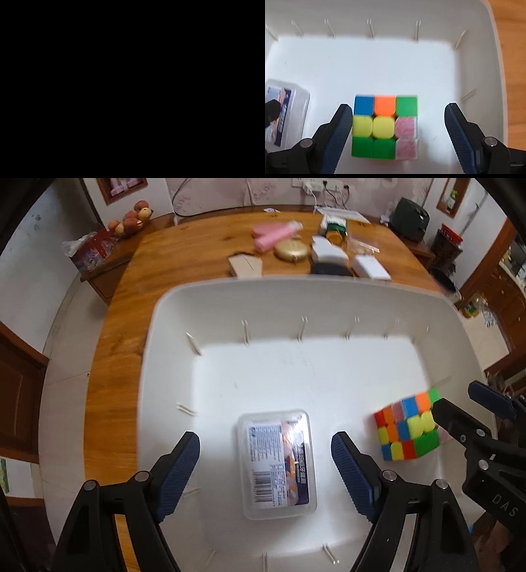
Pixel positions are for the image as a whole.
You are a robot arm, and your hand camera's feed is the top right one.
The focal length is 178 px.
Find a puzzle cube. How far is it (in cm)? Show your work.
Position in the image: (385, 126)
Endpoints: (372, 127), (394, 128)
Apparent span = sqrt((394 - 372)**2 + (128 - 127)**2) = 22 px
Actual span ~ 1.8 cm
Distance = focal length * actual span / apparent span = 178 * 1.8 / 22 = 14.6 cm
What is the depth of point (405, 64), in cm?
22.0
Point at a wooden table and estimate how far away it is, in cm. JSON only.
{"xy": [520, 7], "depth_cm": 26.2}
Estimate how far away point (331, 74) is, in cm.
21.9
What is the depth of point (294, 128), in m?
0.172
